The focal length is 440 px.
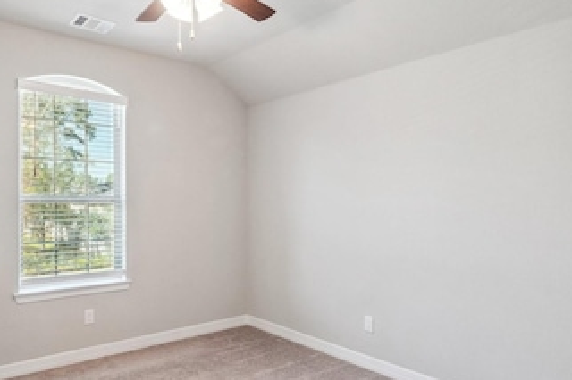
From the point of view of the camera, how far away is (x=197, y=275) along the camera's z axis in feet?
14.4

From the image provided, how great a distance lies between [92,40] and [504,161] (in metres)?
3.28

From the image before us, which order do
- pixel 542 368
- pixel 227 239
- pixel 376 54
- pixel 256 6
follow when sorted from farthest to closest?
pixel 227 239 → pixel 376 54 → pixel 542 368 → pixel 256 6

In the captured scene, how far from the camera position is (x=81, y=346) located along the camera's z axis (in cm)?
354

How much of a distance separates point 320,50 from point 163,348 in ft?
9.72

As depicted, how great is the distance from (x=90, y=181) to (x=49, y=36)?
4.05 feet

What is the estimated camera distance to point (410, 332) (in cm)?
353

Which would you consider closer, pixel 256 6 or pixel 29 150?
pixel 256 6

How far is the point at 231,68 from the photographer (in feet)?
14.2

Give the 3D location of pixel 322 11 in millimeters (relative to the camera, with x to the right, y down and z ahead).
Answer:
(227, -1272, 3239)

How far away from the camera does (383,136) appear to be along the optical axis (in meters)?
3.72

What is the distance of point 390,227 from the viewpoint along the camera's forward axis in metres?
3.68

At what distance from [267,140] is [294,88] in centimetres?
64

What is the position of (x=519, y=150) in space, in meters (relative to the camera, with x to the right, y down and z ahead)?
(1.43, -0.25, 3.03)

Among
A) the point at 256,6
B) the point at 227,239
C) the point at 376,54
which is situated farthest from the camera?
the point at 227,239

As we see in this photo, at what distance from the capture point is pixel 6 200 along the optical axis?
3.17 m

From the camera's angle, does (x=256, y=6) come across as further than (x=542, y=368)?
No

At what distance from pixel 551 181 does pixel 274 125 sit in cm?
247

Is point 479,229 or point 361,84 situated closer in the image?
point 479,229

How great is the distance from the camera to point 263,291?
4.68 meters

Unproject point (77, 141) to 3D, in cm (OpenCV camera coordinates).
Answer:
(-182, -42, 362)

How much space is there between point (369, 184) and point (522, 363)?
161cm

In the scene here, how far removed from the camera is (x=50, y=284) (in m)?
3.44
